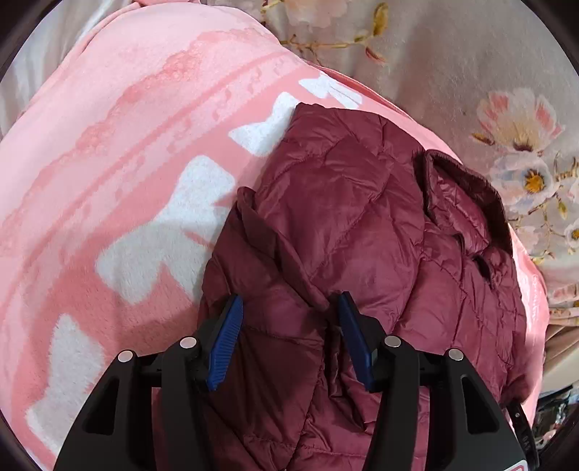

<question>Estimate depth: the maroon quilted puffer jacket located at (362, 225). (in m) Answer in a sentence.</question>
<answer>The depth of the maroon quilted puffer jacket located at (362, 225) is 0.16 meters.</answer>
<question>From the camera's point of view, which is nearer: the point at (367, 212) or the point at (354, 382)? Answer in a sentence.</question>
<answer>The nearer to the camera, of the point at (367, 212) and the point at (354, 382), is the point at (354, 382).</answer>
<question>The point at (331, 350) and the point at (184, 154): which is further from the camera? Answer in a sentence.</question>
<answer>Checking the point at (331, 350) against the point at (184, 154), the farther from the camera turns out to be the point at (184, 154).</answer>
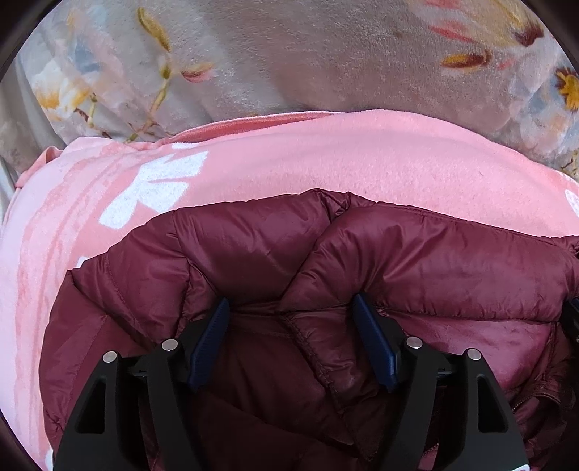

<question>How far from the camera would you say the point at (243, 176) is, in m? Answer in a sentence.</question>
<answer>From where the picture was taken, the point at (243, 176) is about 0.16 meters away.</answer>
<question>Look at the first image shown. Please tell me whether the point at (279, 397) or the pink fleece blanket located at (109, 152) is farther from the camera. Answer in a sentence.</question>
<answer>Out of the point at (279, 397) and the pink fleece blanket located at (109, 152), the one further from the camera is the pink fleece blanket located at (109, 152).</answer>
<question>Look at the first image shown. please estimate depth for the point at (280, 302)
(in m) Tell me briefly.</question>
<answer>The point at (280, 302) is at a depth of 0.12 meters.</answer>
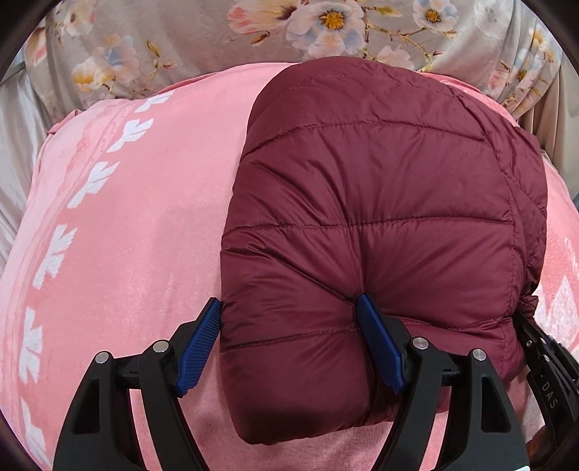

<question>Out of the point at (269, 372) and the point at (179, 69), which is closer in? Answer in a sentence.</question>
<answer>Comparing the point at (269, 372) with the point at (179, 69), the nearer to the camera is the point at (269, 372).</answer>
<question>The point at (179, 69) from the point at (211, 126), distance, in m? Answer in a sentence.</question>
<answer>The direct distance between the point at (179, 69) and the point at (211, 126) works out to 0.35 meters.</answer>
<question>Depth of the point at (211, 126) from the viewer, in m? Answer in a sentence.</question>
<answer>In camera coordinates, the point at (211, 126) has a depth of 0.32 meters.</answer>
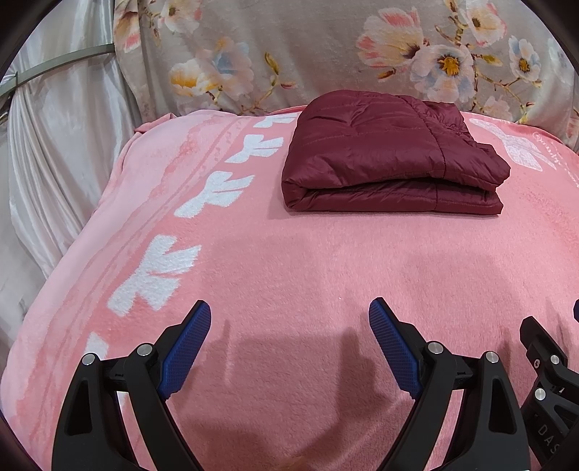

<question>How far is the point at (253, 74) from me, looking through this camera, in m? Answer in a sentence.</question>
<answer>The camera is separated from the point at (253, 74) by 0.46 meters.</answer>
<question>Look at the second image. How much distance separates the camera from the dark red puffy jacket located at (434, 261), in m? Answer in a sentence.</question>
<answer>The estimated depth of the dark red puffy jacket located at (434, 261) from the camera is 0.09 meters.</answer>
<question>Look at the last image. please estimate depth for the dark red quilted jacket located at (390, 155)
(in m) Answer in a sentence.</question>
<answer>The distance from the camera to the dark red quilted jacket located at (390, 155) is 0.17 meters.</answer>
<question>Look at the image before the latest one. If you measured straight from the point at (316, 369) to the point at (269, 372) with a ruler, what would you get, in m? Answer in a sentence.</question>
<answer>In the real scene, the point at (316, 369) and the point at (269, 372) are separated by 0.02 meters, point to point.</answer>
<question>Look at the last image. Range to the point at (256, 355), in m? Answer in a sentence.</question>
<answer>Along the camera's viewing axis, the point at (256, 355) is 0.13 meters out.</answer>
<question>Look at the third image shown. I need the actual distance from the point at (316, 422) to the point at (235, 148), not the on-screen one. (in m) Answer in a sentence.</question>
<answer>Going straight from the point at (316, 422) to the point at (235, 148) covers 0.29 meters.</answer>
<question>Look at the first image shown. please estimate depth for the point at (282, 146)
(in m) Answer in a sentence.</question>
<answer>The camera sees the point at (282, 146) at a depth of 0.16 meters.</answer>
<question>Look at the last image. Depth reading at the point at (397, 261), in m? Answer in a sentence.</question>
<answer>Seen from the camera, the point at (397, 261) lies at a depth of 0.16 meters.</answer>
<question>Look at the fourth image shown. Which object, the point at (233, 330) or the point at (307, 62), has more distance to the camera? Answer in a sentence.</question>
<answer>Between the point at (233, 330) and the point at (307, 62), the more distant from the lens is the point at (307, 62).</answer>
